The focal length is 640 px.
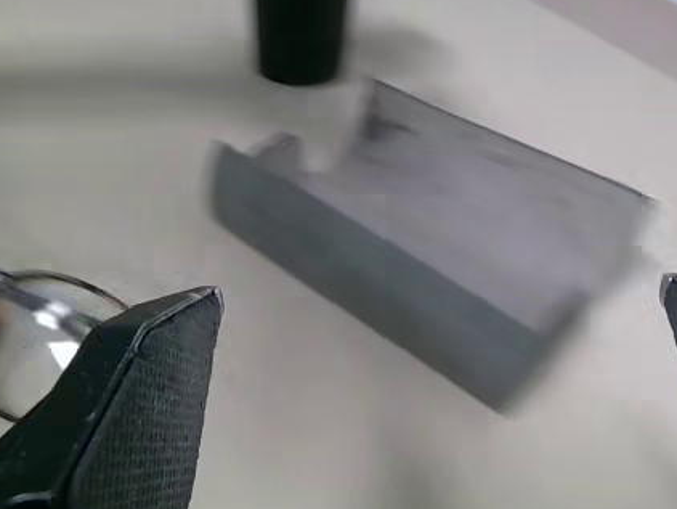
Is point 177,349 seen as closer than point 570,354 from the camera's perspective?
Yes

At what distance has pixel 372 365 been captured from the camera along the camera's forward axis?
0.220m

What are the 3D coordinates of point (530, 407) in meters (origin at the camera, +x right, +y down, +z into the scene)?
(0.065, 0.051, 0.209)

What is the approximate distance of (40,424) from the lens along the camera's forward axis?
63mm

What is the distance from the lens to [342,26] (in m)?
0.390

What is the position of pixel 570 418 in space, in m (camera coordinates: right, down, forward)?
(0.077, 0.054, 0.205)

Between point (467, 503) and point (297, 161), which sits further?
point (297, 161)

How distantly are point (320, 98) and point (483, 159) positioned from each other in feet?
0.451

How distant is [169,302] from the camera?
88 millimetres

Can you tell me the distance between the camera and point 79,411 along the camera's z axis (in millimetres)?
64

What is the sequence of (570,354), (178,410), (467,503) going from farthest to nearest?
(570,354) > (467,503) > (178,410)

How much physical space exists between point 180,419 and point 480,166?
231mm

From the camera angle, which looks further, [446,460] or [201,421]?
[446,460]

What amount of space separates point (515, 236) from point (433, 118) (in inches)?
2.78

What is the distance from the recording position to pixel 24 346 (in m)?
0.216

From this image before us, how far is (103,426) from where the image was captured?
0.207 ft

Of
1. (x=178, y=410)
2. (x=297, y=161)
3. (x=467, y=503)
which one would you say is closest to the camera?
(x=178, y=410)

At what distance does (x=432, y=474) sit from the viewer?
0.613ft

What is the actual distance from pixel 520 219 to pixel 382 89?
97mm

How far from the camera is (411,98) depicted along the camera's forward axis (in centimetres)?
31.2

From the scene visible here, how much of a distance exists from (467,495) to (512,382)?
0.129ft

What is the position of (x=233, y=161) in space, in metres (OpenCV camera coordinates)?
(-0.042, -0.037, 0.257)

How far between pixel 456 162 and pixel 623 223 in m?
0.080
